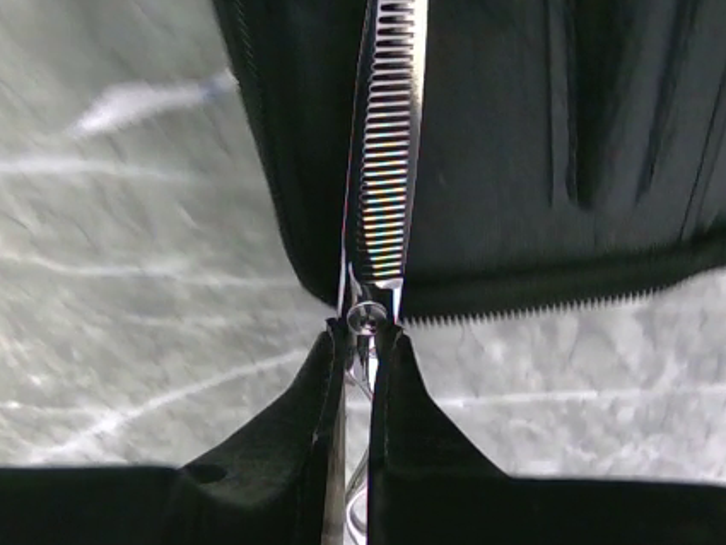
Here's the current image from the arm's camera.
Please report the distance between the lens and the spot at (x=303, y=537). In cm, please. It's roughly 6.2 centimeters from the lens.
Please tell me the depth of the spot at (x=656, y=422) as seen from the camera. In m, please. 0.225 meters.
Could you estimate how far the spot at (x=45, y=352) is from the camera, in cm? The depth is 17.1 centimeters.
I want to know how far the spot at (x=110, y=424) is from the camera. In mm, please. Estimated at 196 millimeters.
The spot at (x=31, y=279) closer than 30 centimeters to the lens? Yep
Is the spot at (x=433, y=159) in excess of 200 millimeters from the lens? Nope
